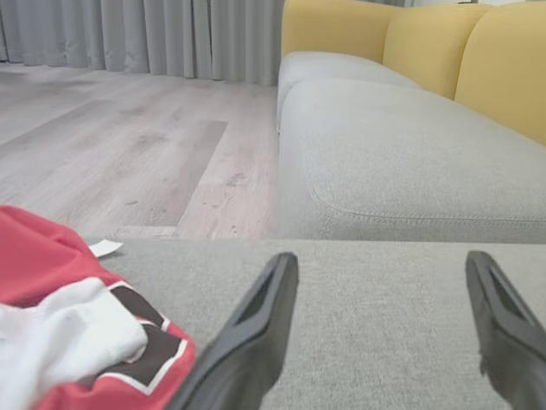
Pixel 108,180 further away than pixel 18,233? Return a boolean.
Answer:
True
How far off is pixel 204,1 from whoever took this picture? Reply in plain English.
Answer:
3.40 m from the camera.
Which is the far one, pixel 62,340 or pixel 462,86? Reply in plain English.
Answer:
The farther one is pixel 462,86.
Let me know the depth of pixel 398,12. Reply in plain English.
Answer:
Roughly 2.46 m.
